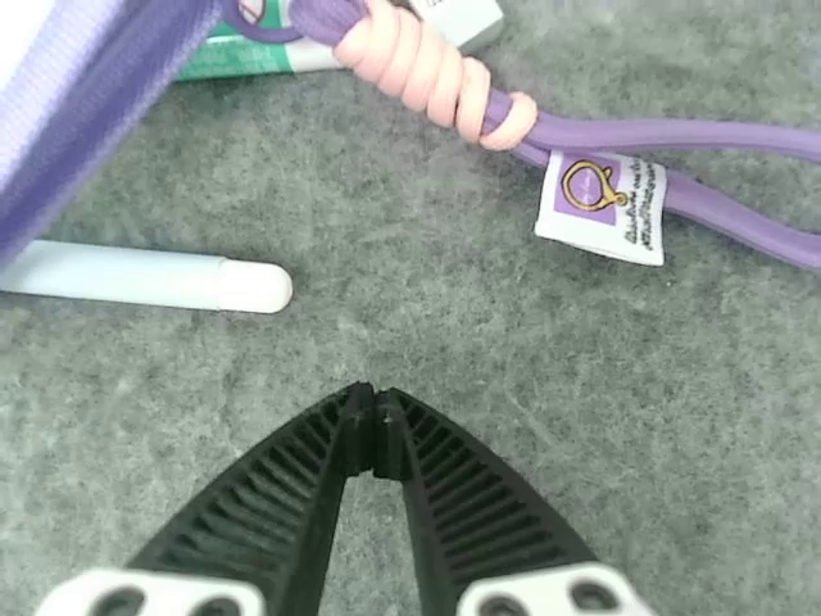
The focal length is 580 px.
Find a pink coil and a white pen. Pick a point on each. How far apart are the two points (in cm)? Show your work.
Pink coil: pixel (429, 77), depth ≈ 12.2 cm
White pen: pixel (140, 276), depth ≈ 12.5 cm
Gap across the image ≈ 7.5 cm
Depth gap = 12.5 - 12.2 = 0.3 cm
Total distance = √(gap across the image² + depth gap²) = √(7.5² + 0.3²) = 7.5 cm
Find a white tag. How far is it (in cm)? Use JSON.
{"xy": [600, 205], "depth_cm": 12.9}
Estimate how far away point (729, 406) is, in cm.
13.9
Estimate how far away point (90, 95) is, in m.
0.100
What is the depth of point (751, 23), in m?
0.146
